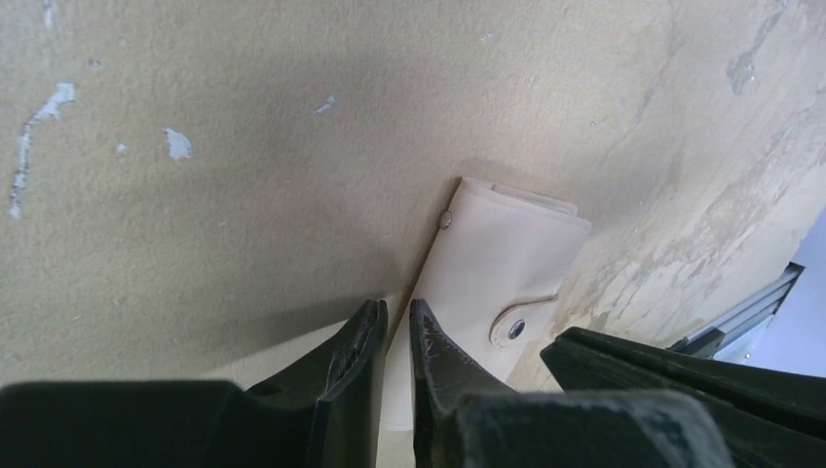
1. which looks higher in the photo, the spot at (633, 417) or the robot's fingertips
the robot's fingertips
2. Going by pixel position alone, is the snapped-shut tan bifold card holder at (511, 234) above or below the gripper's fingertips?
above
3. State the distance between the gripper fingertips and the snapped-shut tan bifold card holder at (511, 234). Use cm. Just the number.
5.1
